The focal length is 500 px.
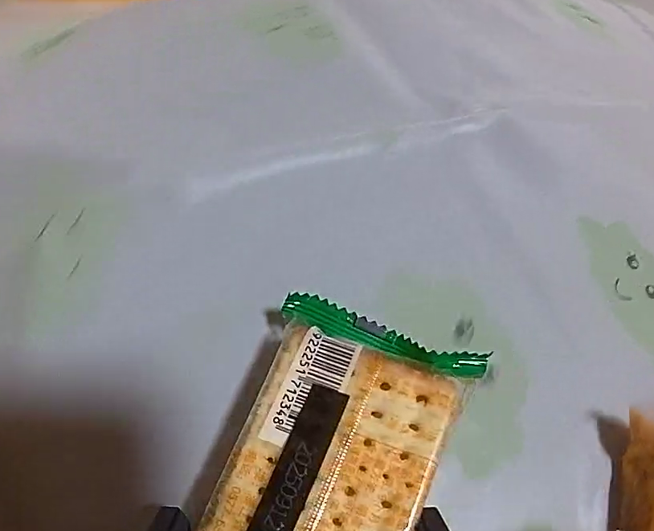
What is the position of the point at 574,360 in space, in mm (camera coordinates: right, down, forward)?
(79, 26, 142)

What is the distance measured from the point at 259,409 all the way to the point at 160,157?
3.87 inches

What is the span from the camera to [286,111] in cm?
18.0

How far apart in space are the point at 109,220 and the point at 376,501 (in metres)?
0.116

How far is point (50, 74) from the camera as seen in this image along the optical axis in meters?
0.191

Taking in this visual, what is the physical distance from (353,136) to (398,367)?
0.306 feet

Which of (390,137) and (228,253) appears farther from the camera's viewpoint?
(390,137)

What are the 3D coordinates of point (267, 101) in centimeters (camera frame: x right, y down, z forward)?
(-2.1, -6.4, 18.2)

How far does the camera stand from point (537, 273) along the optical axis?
156 mm

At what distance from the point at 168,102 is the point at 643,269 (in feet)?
0.631

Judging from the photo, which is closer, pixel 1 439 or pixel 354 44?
pixel 1 439

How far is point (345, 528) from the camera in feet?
0.313

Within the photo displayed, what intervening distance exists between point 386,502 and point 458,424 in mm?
37

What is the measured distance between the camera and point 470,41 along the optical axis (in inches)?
8.81

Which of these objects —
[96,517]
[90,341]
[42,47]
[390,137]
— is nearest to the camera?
[96,517]

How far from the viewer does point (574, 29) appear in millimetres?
255

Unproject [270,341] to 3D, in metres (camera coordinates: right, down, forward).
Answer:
(-0.015, 0.021, 0.133)

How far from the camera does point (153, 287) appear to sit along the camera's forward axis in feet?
0.450

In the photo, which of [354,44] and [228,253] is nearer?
[228,253]

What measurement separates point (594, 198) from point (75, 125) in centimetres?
20.5

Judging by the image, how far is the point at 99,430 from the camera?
11.5cm

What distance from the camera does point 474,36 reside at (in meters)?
0.227

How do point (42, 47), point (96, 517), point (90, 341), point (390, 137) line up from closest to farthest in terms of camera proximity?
point (96, 517), point (90, 341), point (390, 137), point (42, 47)
